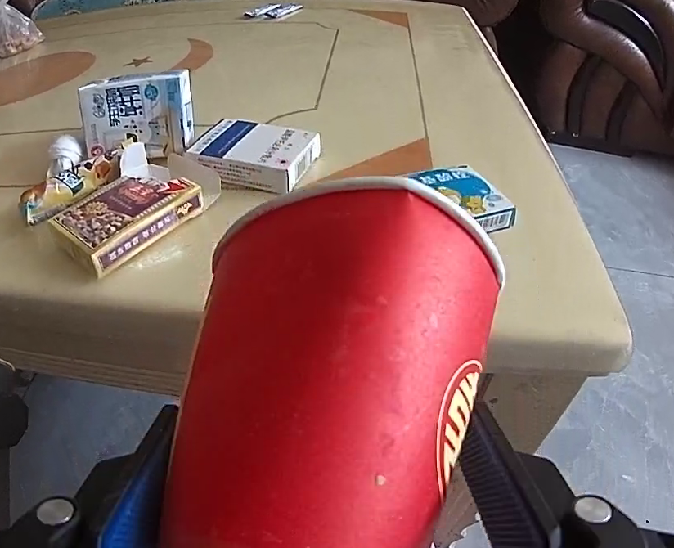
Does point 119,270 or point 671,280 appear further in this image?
point 671,280

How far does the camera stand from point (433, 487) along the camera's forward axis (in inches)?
3.49

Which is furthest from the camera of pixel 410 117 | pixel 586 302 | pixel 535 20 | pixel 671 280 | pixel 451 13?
pixel 535 20

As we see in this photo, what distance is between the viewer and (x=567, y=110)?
1318mm

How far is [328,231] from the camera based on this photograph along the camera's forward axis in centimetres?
10.2

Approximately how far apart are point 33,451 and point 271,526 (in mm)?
790

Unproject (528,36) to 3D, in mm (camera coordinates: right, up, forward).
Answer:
(565, 697, 1284)

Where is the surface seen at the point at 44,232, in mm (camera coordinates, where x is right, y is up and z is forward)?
(-209, 31, 316)

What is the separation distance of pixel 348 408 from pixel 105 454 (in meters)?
0.731

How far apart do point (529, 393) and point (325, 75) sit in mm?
389

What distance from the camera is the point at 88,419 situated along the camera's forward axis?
71.5 cm

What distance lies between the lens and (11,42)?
658mm

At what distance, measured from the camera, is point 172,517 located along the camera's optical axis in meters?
0.080

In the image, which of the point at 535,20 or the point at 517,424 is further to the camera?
the point at 535,20

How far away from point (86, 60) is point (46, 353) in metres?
0.482

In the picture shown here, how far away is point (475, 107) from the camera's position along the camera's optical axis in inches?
18.67

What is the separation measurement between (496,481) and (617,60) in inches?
57.79

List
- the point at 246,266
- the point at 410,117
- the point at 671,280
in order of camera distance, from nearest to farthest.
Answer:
1. the point at 246,266
2. the point at 410,117
3. the point at 671,280

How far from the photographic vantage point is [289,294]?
0.317 feet

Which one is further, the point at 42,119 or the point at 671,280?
the point at 671,280

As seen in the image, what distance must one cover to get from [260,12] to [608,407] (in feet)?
2.845

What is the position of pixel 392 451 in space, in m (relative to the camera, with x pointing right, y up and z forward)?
(0.010, -0.031, 0.084)

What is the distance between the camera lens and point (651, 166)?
136.7 centimetres
